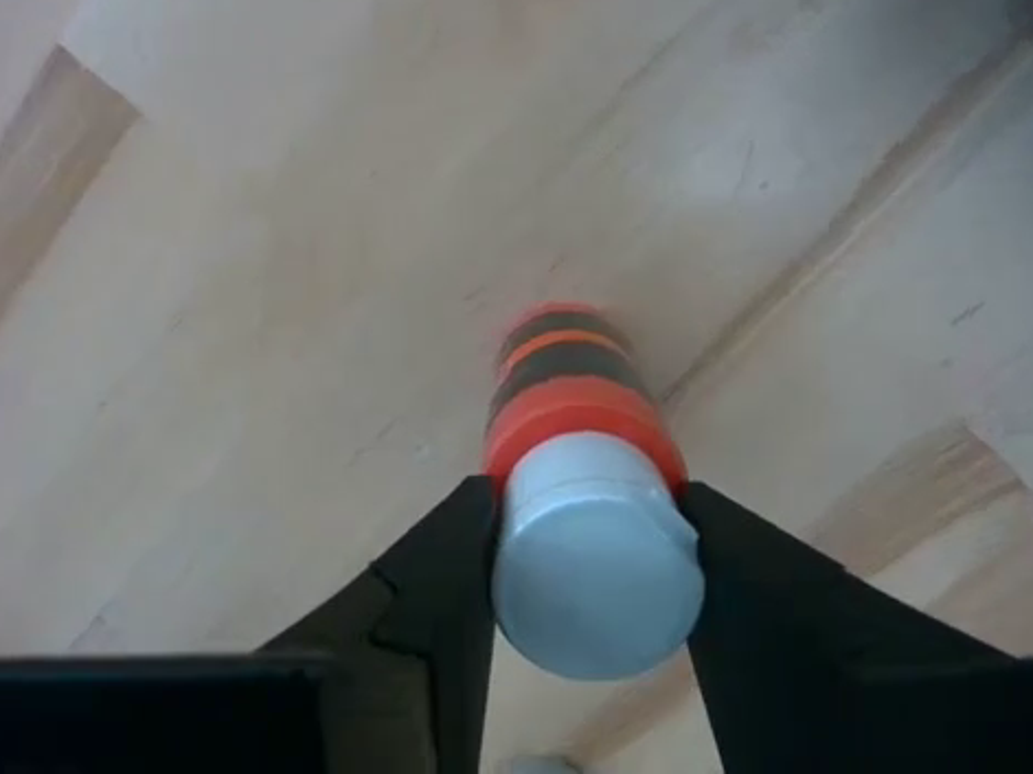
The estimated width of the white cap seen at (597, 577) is 24 millimetres.
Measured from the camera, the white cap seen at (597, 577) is 87 millimetres away.
